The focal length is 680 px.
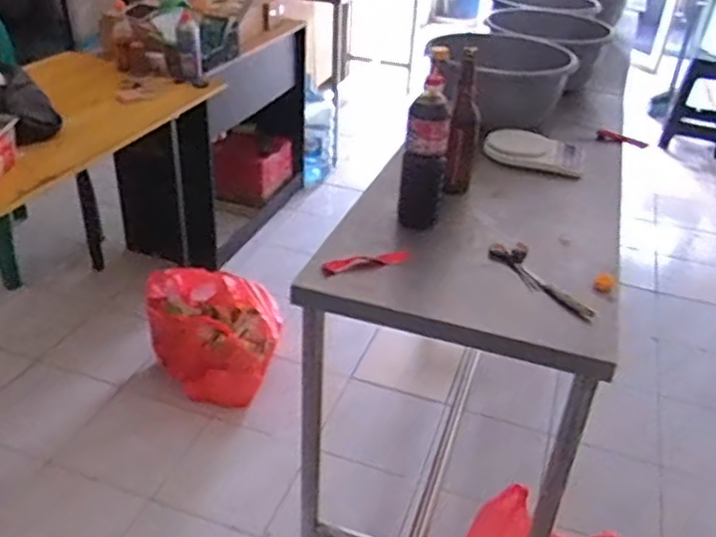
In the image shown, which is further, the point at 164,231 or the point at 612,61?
the point at 164,231

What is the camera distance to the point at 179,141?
226.8 cm

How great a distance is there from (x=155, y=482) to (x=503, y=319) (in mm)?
1268

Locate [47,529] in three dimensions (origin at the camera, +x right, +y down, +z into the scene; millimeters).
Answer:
(-729, 613, 1608)

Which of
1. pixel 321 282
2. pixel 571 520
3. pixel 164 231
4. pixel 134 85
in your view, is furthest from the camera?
pixel 164 231

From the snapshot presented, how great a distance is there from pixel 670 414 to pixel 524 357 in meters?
1.229

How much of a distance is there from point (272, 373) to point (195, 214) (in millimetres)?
836

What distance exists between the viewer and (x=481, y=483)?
6.197ft

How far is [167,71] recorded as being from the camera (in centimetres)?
217.6

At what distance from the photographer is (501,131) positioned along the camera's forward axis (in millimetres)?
1607

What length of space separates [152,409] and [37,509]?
42.4 cm

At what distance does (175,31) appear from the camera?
7.036 feet

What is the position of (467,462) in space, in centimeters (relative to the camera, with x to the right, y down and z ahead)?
(30.7, 54.6, 190.5)

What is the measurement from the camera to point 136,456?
1929 millimetres

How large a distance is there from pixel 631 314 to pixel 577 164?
1.094 meters

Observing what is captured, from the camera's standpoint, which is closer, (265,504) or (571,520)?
(571,520)

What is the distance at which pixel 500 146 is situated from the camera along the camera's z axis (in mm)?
1564

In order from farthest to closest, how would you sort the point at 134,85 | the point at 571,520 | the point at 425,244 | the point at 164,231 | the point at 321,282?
the point at 164,231 > the point at 134,85 > the point at 571,520 > the point at 425,244 > the point at 321,282

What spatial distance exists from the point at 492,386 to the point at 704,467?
2.287 feet

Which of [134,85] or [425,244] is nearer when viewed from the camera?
[425,244]

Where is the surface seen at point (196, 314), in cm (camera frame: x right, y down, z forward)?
(-46.3, 13.2, 195.8)

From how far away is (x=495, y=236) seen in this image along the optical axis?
1.240 metres

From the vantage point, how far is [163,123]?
2.189m
